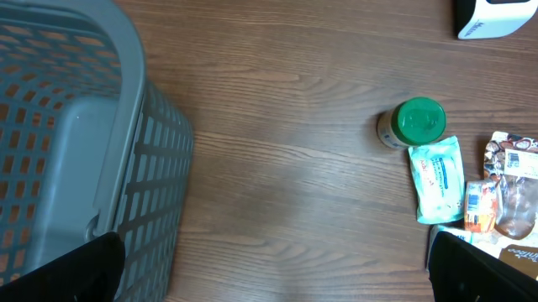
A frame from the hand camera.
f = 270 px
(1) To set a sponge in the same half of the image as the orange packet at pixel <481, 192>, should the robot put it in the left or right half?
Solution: Right
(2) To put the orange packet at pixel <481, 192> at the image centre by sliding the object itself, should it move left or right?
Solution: Left
